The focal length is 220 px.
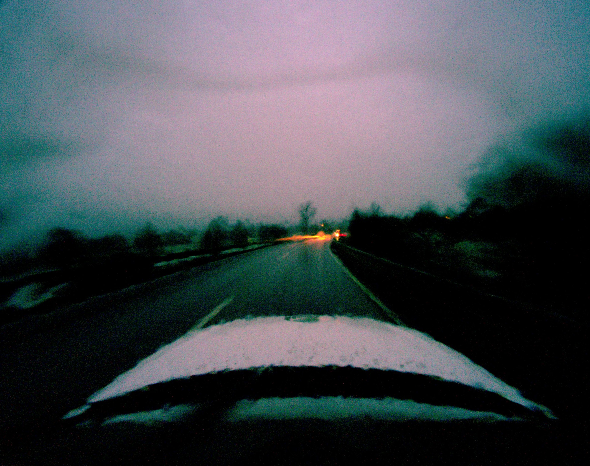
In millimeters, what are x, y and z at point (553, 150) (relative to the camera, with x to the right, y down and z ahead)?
(7408, -2326, 6437)

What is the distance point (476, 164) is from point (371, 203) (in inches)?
1300

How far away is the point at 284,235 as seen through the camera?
62300 mm

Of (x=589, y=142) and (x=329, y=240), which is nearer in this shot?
(x=589, y=142)

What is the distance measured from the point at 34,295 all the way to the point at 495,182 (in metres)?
13.0

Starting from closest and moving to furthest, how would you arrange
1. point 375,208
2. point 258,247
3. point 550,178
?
point 550,178, point 258,247, point 375,208

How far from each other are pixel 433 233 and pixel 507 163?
15.8 meters

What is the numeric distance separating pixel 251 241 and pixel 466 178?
16.6 meters

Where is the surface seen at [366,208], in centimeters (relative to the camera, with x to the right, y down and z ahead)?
(901, -298, 2938)

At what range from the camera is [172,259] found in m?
9.29

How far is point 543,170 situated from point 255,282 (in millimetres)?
9260

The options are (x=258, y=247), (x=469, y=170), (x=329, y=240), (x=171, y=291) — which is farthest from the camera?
(x=258, y=247)

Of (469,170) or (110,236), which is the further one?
(110,236)

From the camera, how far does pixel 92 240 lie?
104 feet

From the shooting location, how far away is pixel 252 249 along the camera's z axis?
21.1 meters

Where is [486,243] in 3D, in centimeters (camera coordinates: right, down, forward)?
(648, 39, 765)

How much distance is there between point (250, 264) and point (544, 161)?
62.2 feet

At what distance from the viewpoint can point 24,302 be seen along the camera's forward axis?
485 centimetres

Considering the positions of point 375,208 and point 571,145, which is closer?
point 571,145

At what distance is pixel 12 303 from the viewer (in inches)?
187

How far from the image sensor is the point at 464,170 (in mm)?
8396

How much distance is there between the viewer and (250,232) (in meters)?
20.7

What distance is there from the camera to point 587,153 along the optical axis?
5.41m
